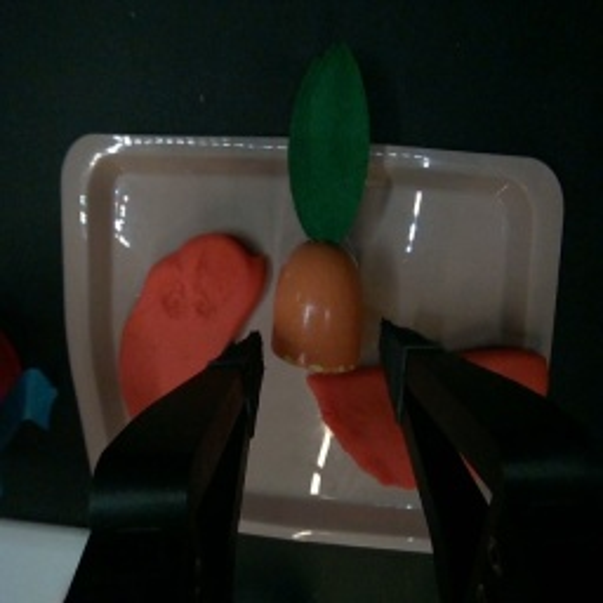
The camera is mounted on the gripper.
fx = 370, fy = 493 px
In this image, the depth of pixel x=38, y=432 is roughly 24 centimetres.
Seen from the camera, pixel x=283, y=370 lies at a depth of 22 centimetres.
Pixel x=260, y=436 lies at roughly 23 centimetres from the camera.
